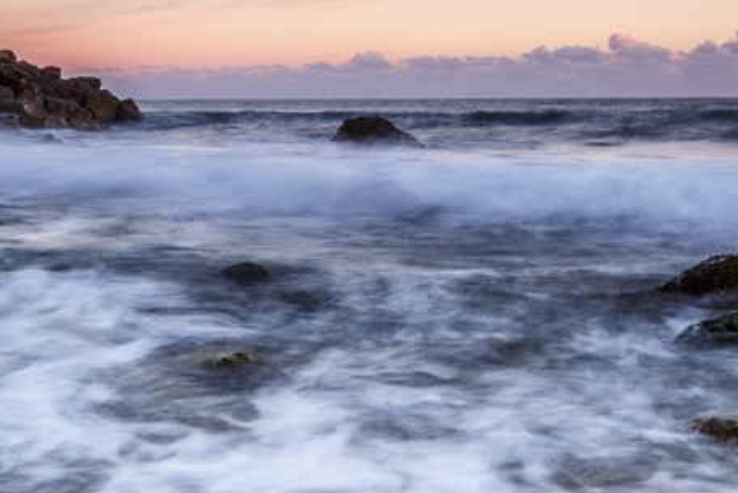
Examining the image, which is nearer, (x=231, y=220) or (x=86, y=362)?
(x=86, y=362)

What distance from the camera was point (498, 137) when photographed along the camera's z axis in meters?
29.0

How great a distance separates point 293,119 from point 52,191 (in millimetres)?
31085

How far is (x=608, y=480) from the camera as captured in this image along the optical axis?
12.4 ft

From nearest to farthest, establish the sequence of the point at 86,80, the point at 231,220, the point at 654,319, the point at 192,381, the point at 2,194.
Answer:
1. the point at 192,381
2. the point at 654,319
3. the point at 231,220
4. the point at 2,194
5. the point at 86,80

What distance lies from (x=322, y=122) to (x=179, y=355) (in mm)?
36337

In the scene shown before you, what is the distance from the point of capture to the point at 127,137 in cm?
2960

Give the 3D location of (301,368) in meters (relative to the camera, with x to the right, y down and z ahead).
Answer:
(-0.40, 0.73, 5.43)

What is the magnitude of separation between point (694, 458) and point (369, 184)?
10986 mm

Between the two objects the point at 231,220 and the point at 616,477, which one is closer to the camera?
the point at 616,477

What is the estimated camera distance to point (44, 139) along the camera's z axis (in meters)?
24.9

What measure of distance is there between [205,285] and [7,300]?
5.22 ft

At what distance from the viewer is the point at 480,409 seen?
185 inches

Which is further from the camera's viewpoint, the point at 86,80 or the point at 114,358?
the point at 86,80

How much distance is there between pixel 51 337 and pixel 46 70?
3632cm

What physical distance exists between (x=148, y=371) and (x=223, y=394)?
0.64m

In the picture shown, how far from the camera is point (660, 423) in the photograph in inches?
175

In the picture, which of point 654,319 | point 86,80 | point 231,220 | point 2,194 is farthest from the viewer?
point 86,80

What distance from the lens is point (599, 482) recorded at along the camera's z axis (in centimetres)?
376

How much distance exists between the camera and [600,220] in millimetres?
12225

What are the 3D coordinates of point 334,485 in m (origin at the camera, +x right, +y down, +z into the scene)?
(-0.14, 0.96, 3.65)

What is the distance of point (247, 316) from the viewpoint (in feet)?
22.3

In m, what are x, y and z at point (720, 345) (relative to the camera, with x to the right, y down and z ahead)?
(2.23, 0.63, 5.77)
